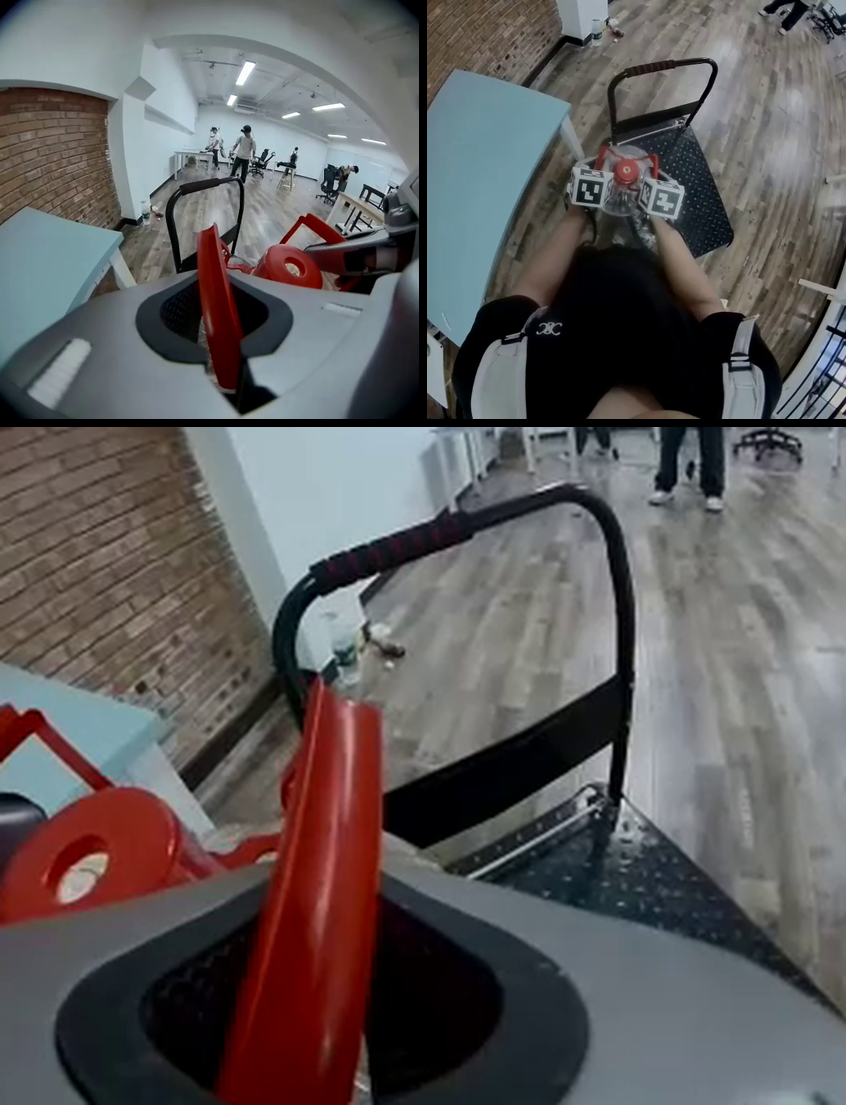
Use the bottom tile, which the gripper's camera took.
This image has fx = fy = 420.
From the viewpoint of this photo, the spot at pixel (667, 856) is 0.778 meters away.
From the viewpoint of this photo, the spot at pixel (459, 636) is 1.710 meters away.
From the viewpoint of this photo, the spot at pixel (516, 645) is 1.593 meters away.
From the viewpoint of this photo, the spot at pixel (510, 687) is 1.433 meters away.
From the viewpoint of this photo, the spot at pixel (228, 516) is 1.133 meters away.
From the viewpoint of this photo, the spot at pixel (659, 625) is 1.510 meters away.
